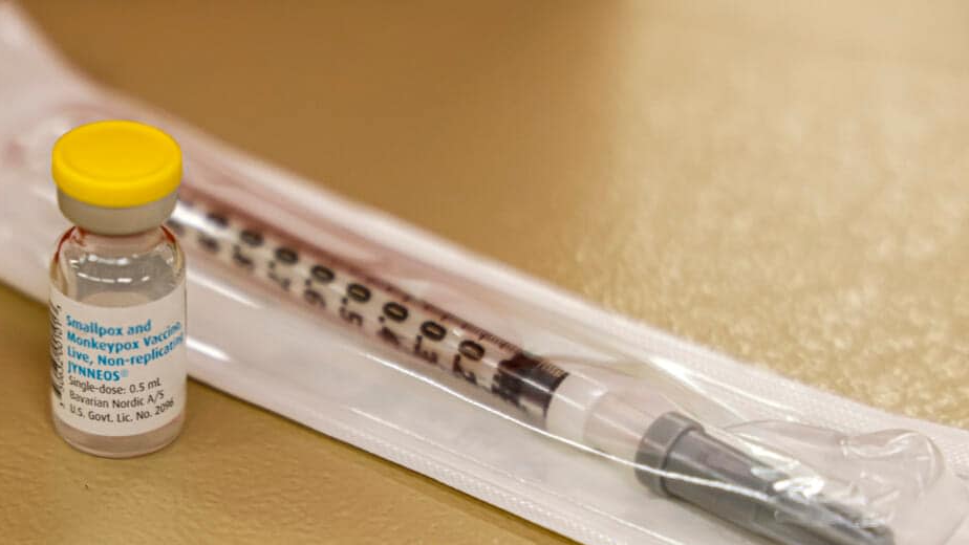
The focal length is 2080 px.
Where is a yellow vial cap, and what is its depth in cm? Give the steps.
Pixel: (116, 164)
Edge pixels: (52, 162), (180, 165)
Size in the image = √((180 − 52)² + (165 − 162)²) = 128 px
Real size ≈ 1.4 cm
Distance = focal length × real size ÷ size in the image = 2080 × 1.4 ÷ 128 = 22.8 cm
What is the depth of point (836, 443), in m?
0.248
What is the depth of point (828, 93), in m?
0.334
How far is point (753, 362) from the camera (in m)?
0.274
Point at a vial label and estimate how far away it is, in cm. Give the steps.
Pixel: (119, 364)
Edge pixels: (52, 393), (185, 333)
Size in the image = √((185 − 52)² + (393 − 333)²) = 146 px
Real size ≈ 1.7 cm
Distance = focal length × real size ÷ size in the image = 2080 × 1.7 ÷ 146 = 24.2 cm
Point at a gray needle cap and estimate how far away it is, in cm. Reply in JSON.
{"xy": [757, 498], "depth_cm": 23.9}
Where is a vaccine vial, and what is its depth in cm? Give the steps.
Pixel: (116, 292)
Edge pixels: (116, 122), (120, 456)
Size in the image = √((120 − 116)² + (456 − 122)²) = 334 px
Real size ≈ 3.9 cm
Distance = focal length × real size ÷ size in the image = 2080 × 3.9 ÷ 334 = 24.3 cm
